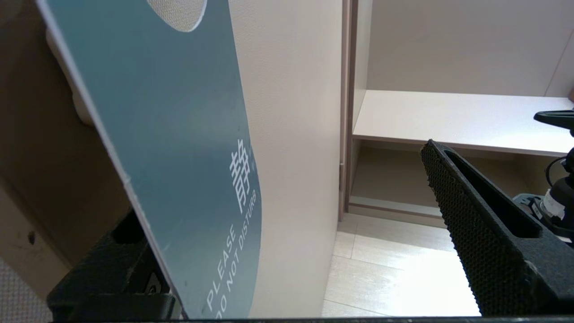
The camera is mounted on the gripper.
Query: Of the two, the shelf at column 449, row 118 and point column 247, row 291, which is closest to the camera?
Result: point column 247, row 291
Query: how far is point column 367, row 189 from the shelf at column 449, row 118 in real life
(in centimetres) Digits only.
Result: 47.2
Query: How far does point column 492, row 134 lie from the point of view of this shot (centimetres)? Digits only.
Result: 112.8
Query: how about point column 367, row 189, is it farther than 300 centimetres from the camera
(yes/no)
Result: no
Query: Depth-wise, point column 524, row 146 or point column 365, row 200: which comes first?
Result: point column 524, row 146
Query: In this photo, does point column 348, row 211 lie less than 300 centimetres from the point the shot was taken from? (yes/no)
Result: yes
